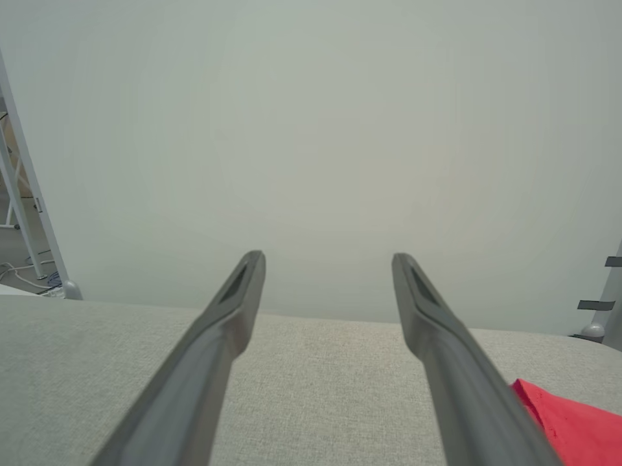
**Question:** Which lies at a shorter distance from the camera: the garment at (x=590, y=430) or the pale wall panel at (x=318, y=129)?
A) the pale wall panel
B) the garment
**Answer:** B

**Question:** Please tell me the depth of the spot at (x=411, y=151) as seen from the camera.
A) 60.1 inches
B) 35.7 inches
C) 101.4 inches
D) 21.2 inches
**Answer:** D

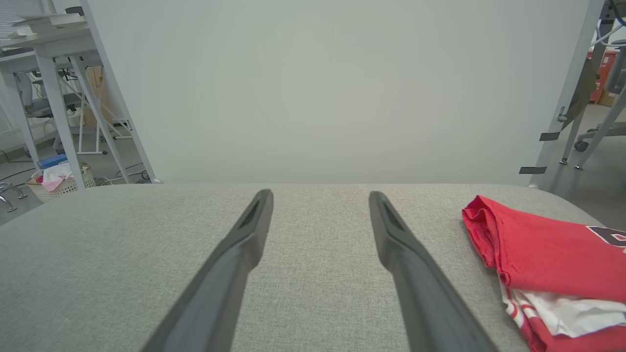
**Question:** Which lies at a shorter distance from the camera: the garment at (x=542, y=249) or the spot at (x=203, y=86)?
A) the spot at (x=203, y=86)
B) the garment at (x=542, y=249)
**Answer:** B

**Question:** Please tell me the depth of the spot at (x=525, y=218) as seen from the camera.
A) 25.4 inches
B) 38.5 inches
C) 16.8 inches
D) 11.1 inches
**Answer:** D

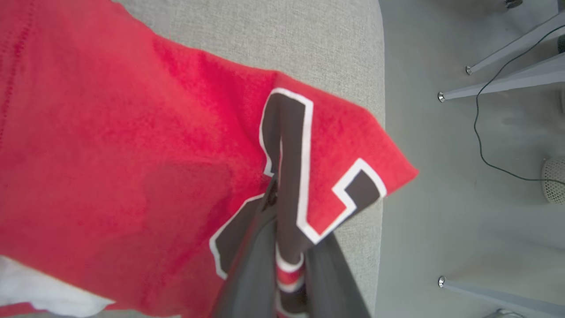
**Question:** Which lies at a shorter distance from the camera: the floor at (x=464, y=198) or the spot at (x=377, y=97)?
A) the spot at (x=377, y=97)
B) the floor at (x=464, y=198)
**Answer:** A

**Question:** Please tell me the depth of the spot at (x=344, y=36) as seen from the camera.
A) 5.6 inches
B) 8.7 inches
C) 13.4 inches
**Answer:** B

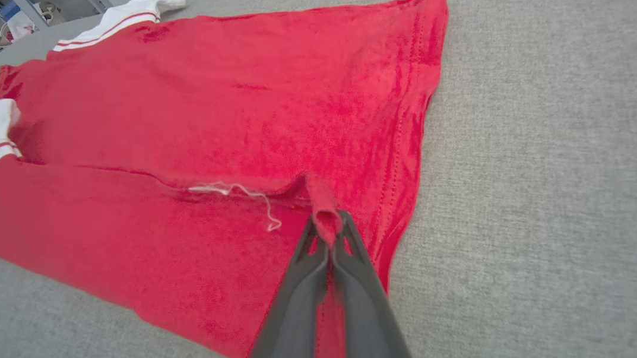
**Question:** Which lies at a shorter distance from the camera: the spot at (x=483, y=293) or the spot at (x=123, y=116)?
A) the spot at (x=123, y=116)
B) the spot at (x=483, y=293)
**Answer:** B

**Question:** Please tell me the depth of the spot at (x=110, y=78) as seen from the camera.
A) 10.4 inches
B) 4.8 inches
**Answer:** A

